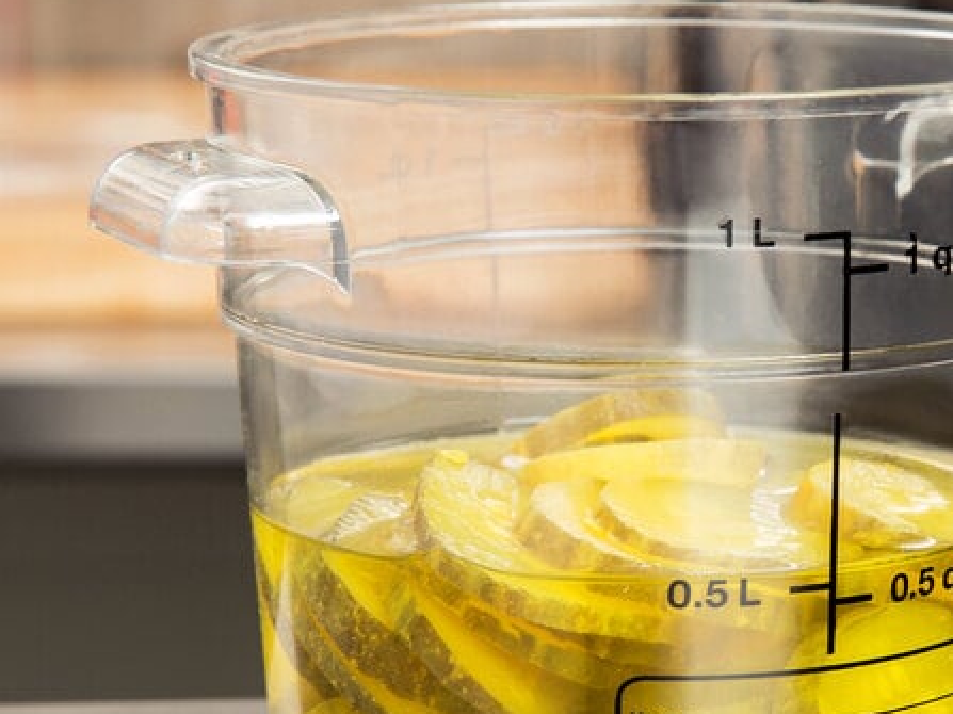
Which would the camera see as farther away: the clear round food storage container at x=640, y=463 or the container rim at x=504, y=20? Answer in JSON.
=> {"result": "container rim"}
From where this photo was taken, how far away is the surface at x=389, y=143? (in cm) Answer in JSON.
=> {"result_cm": 48.4}
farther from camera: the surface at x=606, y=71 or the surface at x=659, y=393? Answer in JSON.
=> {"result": "surface at x=606, y=71"}
